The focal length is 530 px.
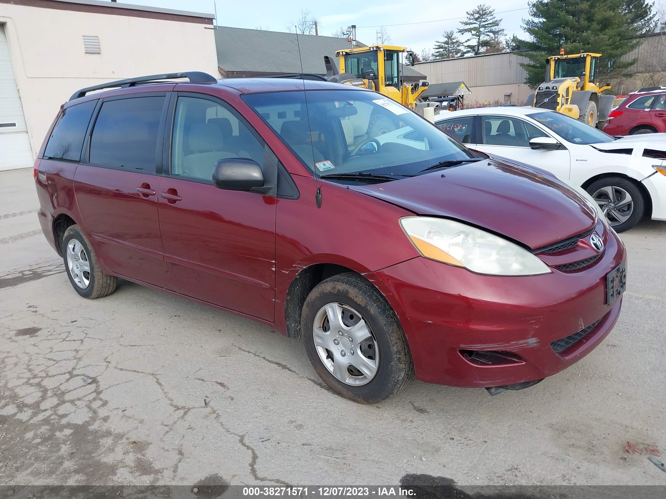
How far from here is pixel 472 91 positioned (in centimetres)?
4722

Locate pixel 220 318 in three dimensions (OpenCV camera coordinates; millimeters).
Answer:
(-959, 589, 4496)

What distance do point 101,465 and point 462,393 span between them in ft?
6.75

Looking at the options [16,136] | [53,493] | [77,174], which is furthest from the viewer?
[16,136]

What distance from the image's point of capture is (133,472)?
264 centimetres

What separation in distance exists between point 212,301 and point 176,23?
77.8 feet

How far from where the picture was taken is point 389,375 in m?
2.85

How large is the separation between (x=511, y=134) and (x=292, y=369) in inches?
208

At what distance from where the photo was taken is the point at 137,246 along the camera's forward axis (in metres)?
4.21

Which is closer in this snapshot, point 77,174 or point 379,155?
point 379,155

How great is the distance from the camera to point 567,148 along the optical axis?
6.91m

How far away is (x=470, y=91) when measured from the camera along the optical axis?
45.6 m

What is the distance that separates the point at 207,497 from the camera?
2445 millimetres

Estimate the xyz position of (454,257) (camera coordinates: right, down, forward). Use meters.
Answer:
(0.60, 0.04, 2.61)

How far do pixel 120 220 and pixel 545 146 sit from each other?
5.23 meters

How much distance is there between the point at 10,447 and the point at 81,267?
8.08ft

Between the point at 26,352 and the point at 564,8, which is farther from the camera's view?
the point at 564,8

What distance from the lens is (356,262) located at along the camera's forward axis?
2805 mm

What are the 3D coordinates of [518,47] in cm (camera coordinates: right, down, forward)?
(1492, -1624, 4241)

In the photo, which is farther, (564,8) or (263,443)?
(564,8)

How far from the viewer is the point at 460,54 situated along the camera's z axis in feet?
235

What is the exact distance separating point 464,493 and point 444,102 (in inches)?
745

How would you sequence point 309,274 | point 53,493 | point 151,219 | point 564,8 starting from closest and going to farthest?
point 53,493 < point 309,274 < point 151,219 < point 564,8
